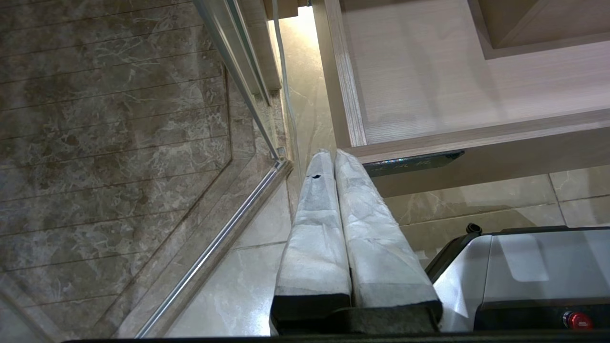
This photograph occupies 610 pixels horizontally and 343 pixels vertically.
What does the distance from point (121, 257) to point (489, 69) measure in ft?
2.507

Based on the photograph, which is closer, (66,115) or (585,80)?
(585,80)

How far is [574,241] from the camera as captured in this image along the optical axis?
41.3cm

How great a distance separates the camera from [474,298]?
0.412 meters

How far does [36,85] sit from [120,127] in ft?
0.886

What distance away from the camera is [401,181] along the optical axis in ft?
1.013

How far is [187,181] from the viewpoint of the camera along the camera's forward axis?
69.1cm

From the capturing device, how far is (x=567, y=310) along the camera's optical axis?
1.324ft

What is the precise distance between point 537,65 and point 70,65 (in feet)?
3.313

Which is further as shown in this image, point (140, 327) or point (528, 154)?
point (140, 327)

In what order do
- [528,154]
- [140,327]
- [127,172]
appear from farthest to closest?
[127,172]
[140,327]
[528,154]

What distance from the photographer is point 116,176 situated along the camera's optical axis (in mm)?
704

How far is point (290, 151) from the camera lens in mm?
696

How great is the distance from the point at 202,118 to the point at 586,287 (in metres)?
0.743

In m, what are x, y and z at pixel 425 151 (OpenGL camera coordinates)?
(0.091, 0.020, -0.233)

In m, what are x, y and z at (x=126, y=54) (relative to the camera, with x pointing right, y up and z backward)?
(-0.455, 0.318, -0.796)

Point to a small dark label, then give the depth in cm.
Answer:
(412, 162), 24.8 cm

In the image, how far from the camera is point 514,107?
1.475ft
